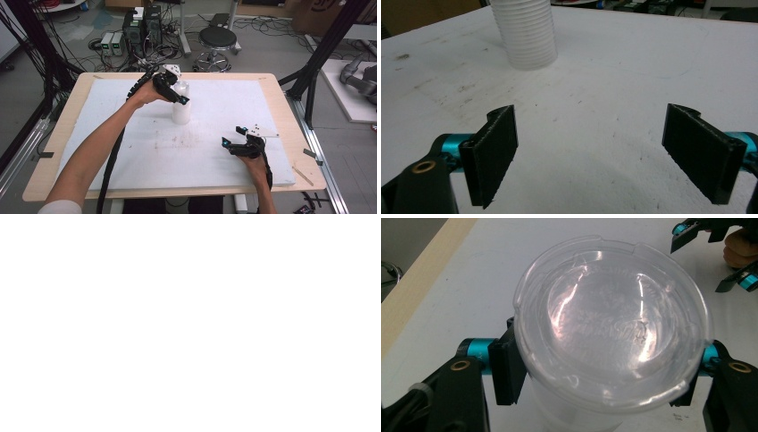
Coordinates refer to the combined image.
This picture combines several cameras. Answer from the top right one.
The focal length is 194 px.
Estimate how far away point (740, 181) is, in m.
0.119
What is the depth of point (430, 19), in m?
1.542
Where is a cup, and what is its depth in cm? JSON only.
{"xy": [525, 37], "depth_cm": 22.7}
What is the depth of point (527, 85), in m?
0.228
